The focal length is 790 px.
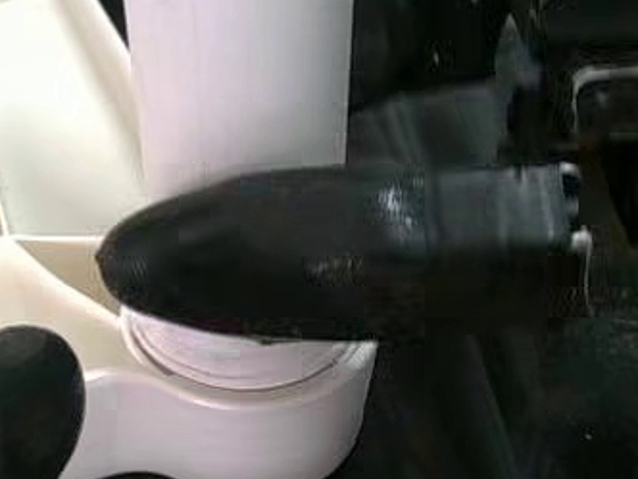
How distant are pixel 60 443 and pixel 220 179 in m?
0.054

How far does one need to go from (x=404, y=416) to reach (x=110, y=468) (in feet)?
0.237

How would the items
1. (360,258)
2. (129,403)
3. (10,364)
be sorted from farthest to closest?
(129,403) → (360,258) → (10,364)

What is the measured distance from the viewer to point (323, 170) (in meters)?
0.120

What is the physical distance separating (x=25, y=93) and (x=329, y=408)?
0.637ft

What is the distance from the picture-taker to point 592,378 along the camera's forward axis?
8.7 cm

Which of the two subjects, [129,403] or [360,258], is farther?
[129,403]

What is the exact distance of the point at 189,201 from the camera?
4.74 inches

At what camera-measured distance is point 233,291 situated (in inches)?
4.62

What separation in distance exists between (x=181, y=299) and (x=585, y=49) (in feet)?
0.241

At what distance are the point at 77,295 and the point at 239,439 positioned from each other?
4.5 centimetres

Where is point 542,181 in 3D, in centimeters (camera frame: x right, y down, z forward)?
(3.1, -0.8, 11.2)

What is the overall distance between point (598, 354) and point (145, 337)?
9.4cm

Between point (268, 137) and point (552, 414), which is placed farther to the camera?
point (268, 137)

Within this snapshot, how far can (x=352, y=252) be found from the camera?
11.1 centimetres

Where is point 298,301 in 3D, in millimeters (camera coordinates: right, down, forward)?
(-3, 9, 116)

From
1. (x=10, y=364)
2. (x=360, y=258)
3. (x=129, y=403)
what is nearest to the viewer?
(x=10, y=364)

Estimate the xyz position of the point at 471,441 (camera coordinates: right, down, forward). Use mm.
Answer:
(37, 49, 191)

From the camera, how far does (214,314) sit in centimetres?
12.1

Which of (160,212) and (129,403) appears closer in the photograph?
(160,212)

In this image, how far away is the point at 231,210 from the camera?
0.115 m

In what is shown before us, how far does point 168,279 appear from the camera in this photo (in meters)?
0.119

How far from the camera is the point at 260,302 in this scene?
4.62 inches
